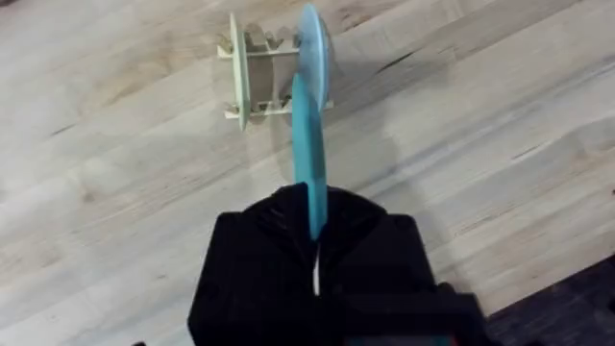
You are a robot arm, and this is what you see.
Input: Depth of the point at (490, 296) from the viewer (cm)?
Output: 45.5 centimetres
Input: The point at (9, 221) — depth (cm)?
Output: 42.3 centimetres
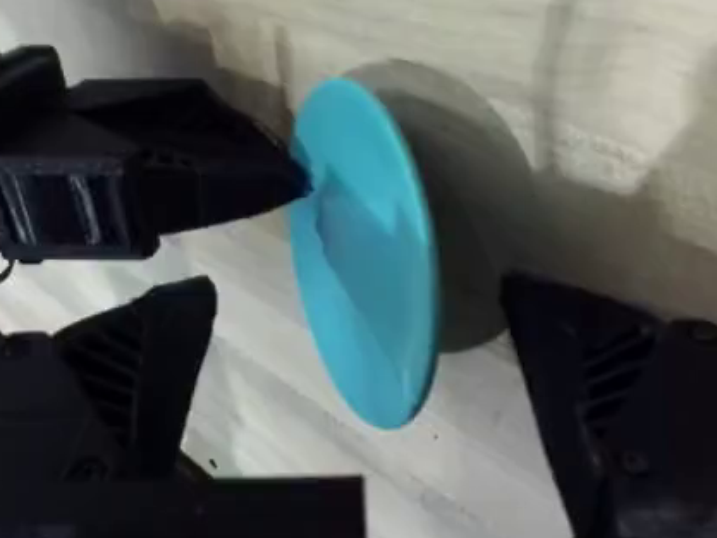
Input: Depth of the point at (346, 64) from the viewer (cm)?
Output: 20.9 centimetres
Input: The point at (630, 250) — depth (cm)?
Output: 17.7 centimetres
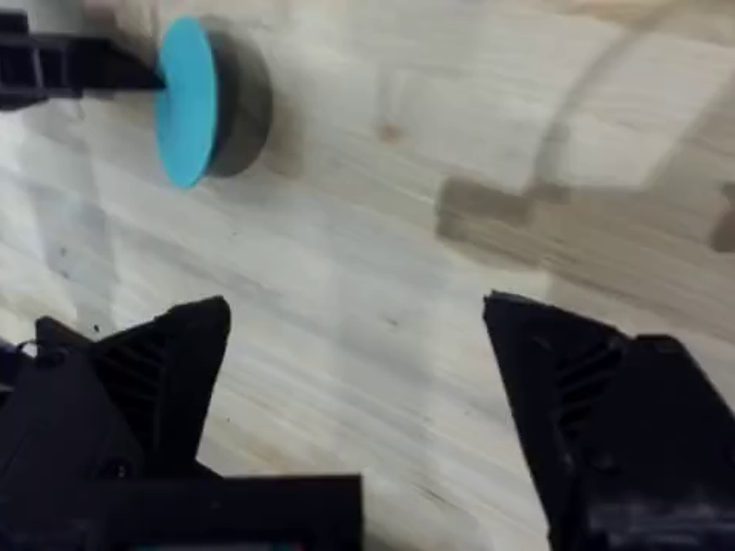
Input: Depth of the point at (651, 319) from the viewer (cm)?
Output: 31.6 centimetres
Input: The point at (559, 140) — depth (cm)?
Output: 30.8 centimetres
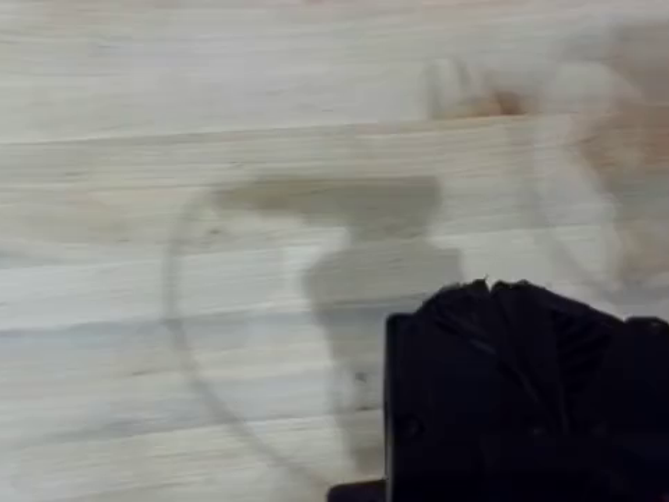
Input: Depth of the point at (434, 27) from the viewer (cm)?
Output: 39.2 centimetres
Input: The point at (99, 142) — depth (cm)?
Output: 39.4 centimetres
